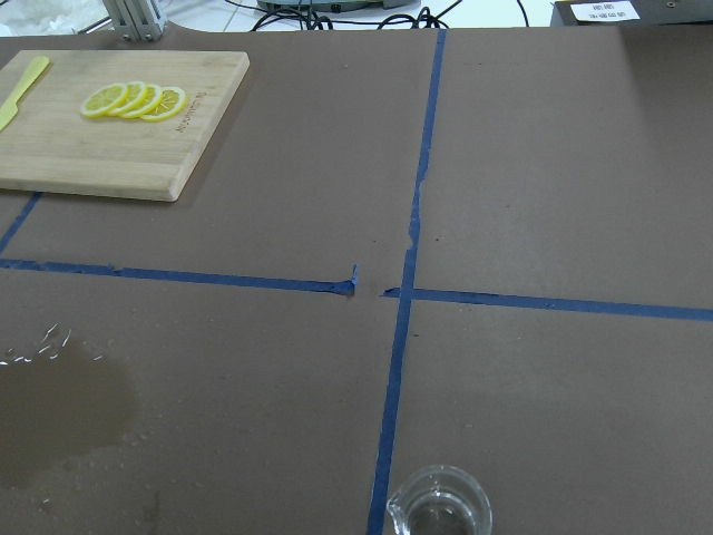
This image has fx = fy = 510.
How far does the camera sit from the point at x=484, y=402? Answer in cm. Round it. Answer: Around 36 centimetres.
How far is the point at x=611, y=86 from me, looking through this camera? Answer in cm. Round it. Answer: Its depth is about 55 centimetres.
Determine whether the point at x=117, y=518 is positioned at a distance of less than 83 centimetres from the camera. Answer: yes
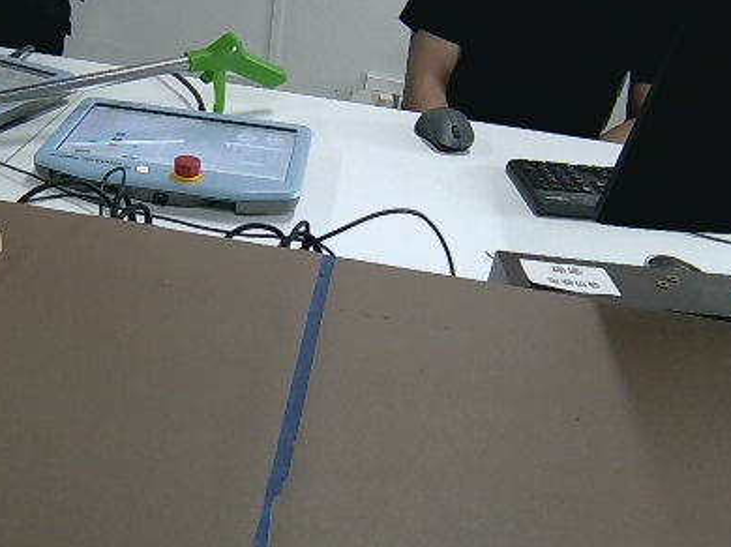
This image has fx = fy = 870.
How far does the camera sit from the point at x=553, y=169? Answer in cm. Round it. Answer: Around 116 centimetres.
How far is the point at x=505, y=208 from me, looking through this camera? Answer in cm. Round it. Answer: Its depth is about 107 centimetres.
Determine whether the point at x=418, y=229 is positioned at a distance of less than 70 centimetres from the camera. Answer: no
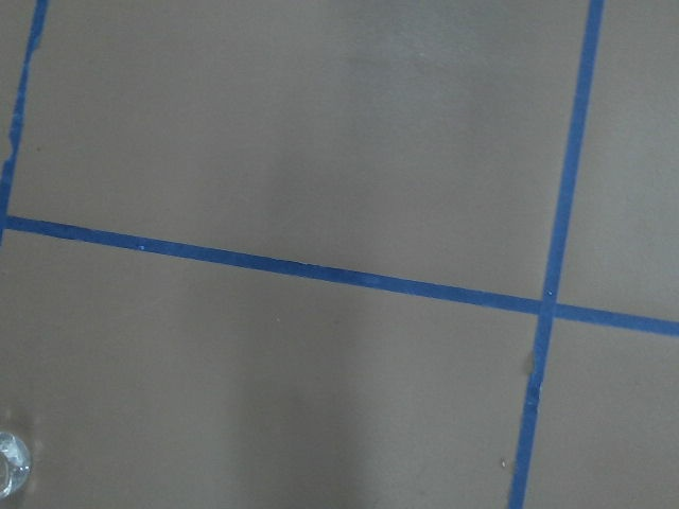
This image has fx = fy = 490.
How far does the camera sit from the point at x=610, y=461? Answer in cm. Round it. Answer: Around 33 centimetres.
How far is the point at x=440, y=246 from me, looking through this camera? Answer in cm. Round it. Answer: Its depth is about 34 centimetres.
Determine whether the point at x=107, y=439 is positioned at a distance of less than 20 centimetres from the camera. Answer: no
